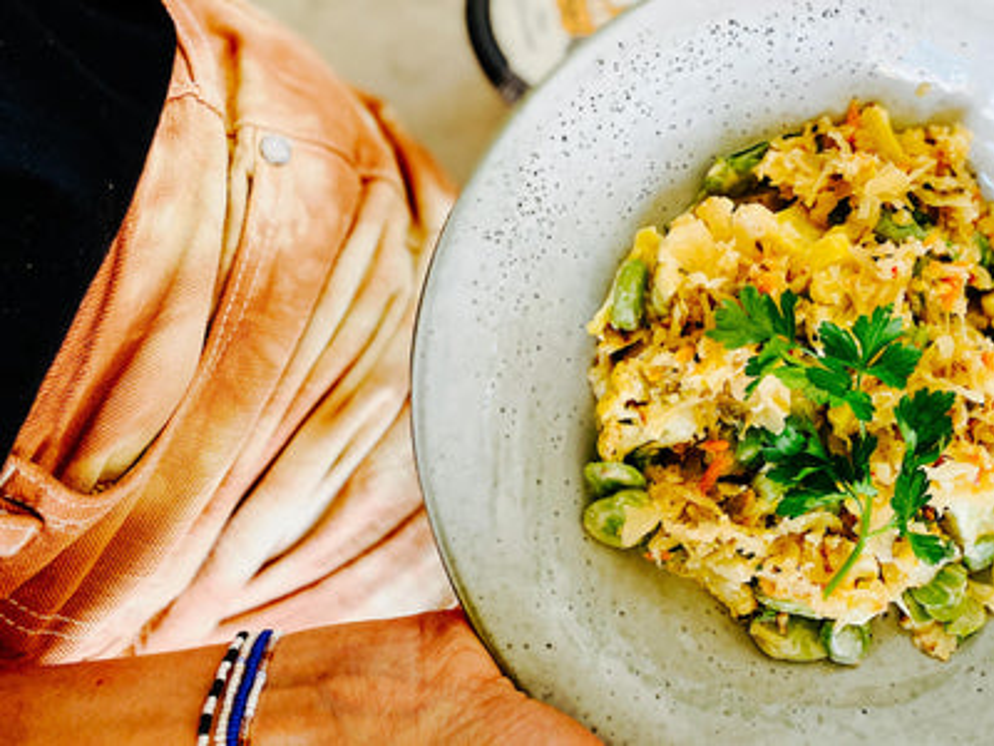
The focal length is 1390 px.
width of the fava bean at (788, 640) = 13 mm
longest side of the parsley leaf at (808, 361) = 57 mm
the parsley sprig at (841, 389) breadth = 54 mm
the parsley sprig at (841, 389) estimated length = 94 mm
the parsley sprig at (841, 389) depth value = 392 mm
spatial distance the parsley leaf at (808, 361) to the fava bean at (788, 640) = 85 mm
